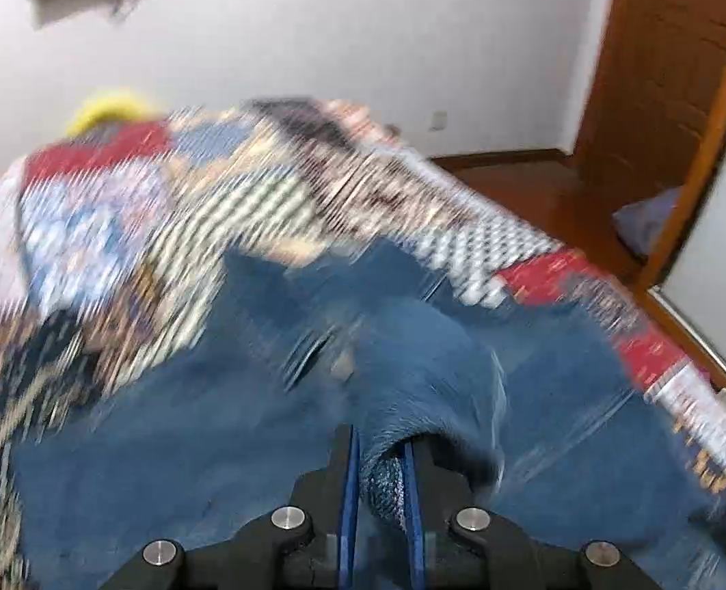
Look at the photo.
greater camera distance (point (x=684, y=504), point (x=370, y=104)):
point (x=370, y=104)
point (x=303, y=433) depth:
26.0 centimetres
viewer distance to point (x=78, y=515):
19.7 centimetres
